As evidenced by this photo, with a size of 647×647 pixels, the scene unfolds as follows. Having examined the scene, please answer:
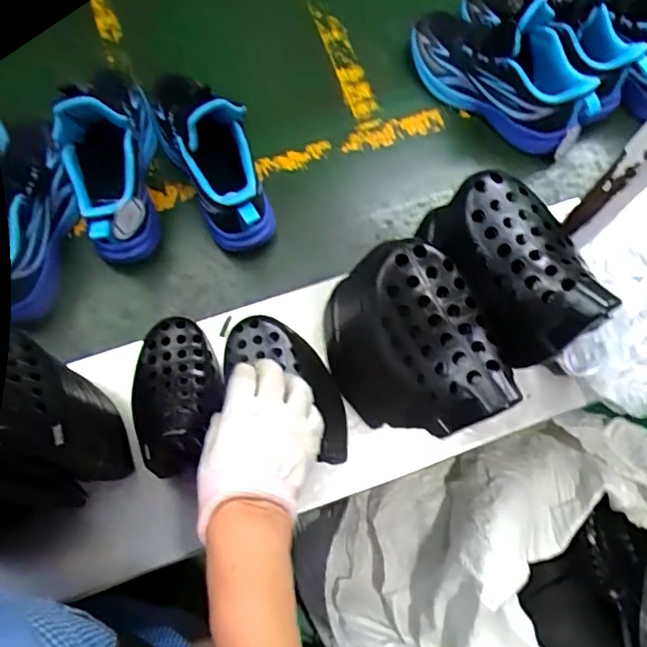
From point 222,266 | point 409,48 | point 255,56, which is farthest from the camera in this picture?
point 255,56

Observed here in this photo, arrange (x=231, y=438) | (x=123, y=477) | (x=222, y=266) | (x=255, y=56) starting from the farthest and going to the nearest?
(x=255, y=56) > (x=222, y=266) > (x=123, y=477) > (x=231, y=438)

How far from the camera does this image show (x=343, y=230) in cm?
74.9

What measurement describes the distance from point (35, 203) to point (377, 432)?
1.516ft

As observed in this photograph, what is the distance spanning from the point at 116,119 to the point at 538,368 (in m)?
0.55

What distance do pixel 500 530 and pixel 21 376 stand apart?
597 millimetres

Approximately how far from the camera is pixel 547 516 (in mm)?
796

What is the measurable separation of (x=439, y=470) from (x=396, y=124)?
0.52 m

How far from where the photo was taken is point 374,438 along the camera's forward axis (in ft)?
2.02

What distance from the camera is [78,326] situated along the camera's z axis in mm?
672

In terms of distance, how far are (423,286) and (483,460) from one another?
496mm

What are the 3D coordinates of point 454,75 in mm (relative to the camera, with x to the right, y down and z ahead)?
(173, -329, 745)

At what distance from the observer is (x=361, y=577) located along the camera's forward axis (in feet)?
2.85

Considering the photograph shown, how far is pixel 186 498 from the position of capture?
0.61 m

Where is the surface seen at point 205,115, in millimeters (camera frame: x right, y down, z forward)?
(-128, -226, 611)

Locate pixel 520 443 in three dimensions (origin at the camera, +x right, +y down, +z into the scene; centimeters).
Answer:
(30.3, 18.4, 86.3)

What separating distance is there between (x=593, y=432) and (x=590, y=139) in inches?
16.53

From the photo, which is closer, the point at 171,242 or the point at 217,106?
the point at 217,106

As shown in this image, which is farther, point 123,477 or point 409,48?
point 409,48

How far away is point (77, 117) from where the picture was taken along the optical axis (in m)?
0.63

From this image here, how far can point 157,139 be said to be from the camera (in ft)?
2.42

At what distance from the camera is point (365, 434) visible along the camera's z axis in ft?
2.03

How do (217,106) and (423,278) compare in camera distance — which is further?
(217,106)
